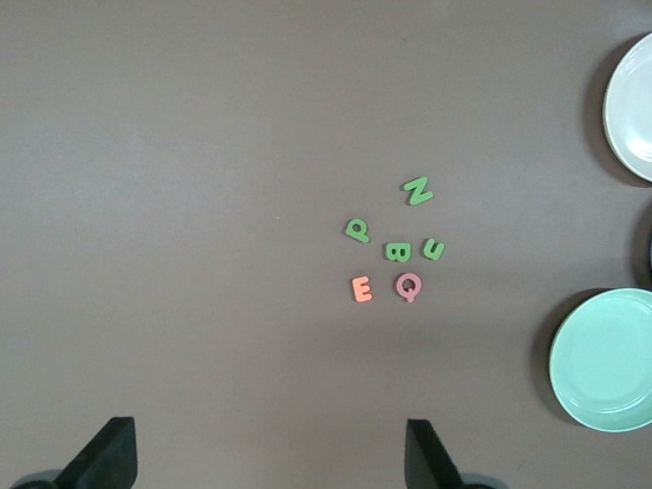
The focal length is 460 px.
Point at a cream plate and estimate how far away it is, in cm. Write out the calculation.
Pixel: (644, 103)
Edges: (637, 41), (637, 176)
Size in pixels = 176 − 41 = 135 px
Real size ≈ 16.6 cm
Depth = focal length × real size ÷ size in pixels = 460 × 16.6 ÷ 135 = 56.6 cm
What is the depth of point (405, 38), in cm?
57.9
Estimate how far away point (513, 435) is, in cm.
64.4
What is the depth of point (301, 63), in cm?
57.7
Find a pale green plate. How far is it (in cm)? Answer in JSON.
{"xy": [613, 359], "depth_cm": 63.3}
